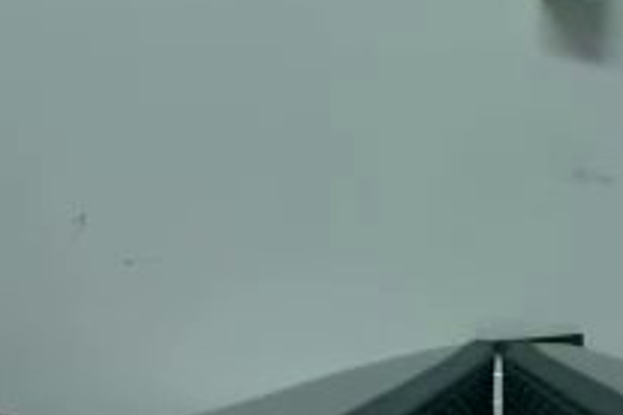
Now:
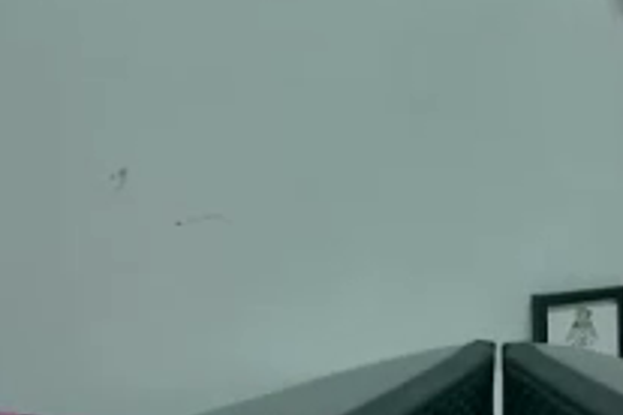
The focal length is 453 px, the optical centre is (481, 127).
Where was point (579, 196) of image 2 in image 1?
[518, 242]
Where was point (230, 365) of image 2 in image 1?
[176, 388]
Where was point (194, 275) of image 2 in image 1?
[143, 305]
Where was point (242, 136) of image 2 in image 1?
[180, 185]
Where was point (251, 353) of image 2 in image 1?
[194, 379]
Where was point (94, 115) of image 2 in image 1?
[63, 167]
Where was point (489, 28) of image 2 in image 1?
[408, 79]
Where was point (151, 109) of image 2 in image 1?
[107, 162]
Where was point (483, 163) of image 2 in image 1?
[408, 210]
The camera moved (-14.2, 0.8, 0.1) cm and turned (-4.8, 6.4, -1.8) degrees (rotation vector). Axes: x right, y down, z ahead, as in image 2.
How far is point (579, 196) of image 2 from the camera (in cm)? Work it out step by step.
Same point in image 1: (518, 242)
Lens distortion: small
Without the rotation = (518, 242) rotated by (4.8, -6.4, 1.8) degrees = (464, 202)
Disparity in x = 464 - 579 = -115 px
Pixels from centre = 464 - 481 = -17 px
Depth = (focal length * move right - pixels from centre * move ahead) / disparity = (453 * (-14.2) - (-17) * 0.1) / (-115) = (-6432.6 - (-1.7)) / (-115) = -6430.9 / (-115) = 55.9 cm
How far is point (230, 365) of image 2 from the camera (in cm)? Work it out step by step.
Same point in image 1: (176, 388)
Lens distortion: too large to triangulate
Depth by eye ≈ 38.9 cm
